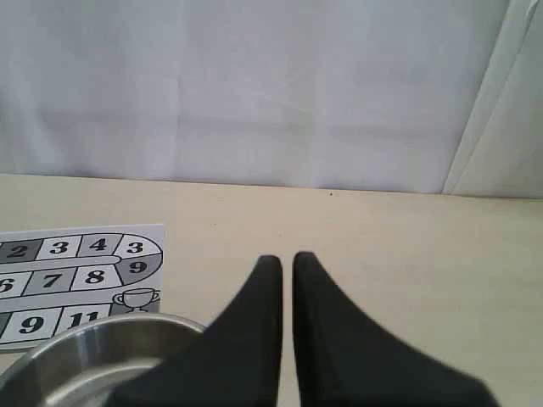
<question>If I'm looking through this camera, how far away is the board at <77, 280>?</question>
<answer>47.3 cm</answer>
